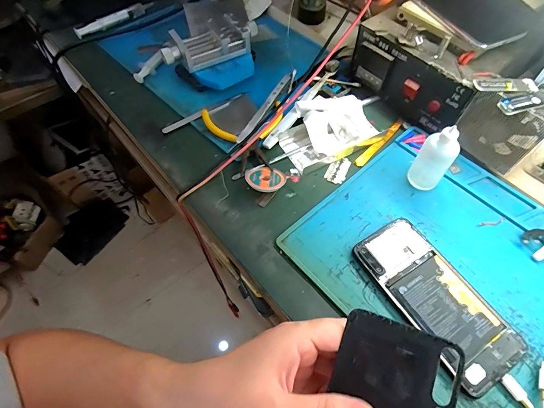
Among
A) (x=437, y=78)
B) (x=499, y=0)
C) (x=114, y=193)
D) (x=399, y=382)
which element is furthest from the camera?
(x=114, y=193)

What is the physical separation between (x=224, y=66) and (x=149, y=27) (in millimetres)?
182

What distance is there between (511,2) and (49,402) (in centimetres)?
67.0

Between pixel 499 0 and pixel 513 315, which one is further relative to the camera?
pixel 499 0

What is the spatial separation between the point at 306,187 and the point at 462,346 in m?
0.215

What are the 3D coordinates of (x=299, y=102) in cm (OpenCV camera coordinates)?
(3.7, -13.1, 41.5)

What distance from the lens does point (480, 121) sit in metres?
0.355

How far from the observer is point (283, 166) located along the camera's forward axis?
0.390 meters

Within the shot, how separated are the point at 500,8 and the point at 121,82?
0.523m

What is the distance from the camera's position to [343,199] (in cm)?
36.3

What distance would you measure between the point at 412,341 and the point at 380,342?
2.0cm

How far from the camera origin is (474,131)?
1.209 feet

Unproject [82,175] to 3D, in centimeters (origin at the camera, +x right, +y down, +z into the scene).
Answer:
(-63.1, -9.6, 109.9)

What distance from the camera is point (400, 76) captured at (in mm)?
390

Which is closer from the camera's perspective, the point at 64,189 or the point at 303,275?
the point at 303,275

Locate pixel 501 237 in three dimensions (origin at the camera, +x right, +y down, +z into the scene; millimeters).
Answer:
(243, 36, 332)

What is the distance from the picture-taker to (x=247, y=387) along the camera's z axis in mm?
192

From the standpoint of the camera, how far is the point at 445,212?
1.153 ft

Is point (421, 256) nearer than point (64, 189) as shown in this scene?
Yes

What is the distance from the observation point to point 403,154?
1.300 feet

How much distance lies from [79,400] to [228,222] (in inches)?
7.85

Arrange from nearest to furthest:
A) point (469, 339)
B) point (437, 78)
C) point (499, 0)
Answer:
point (469, 339) → point (437, 78) → point (499, 0)

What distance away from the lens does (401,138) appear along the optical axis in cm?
40.6
